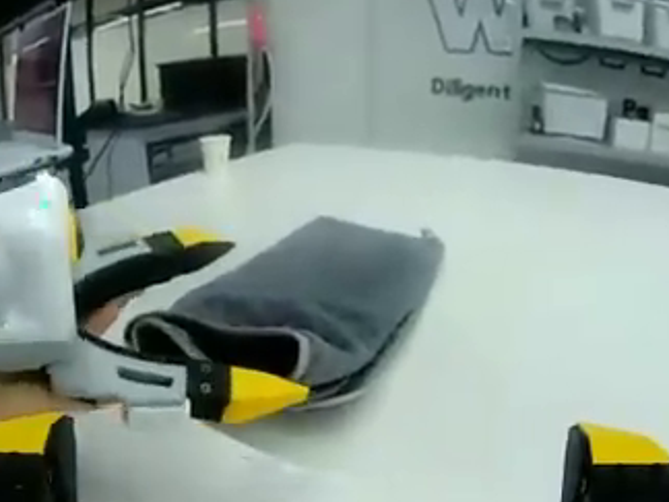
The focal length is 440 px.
the surface at [564, 139] z-depth (cm)	206
point-to-point distance the surface at [29, 279]–the paper cup near [217, 151] (cm)	85
depth reading for the surface at [465, 290] (cm)	46
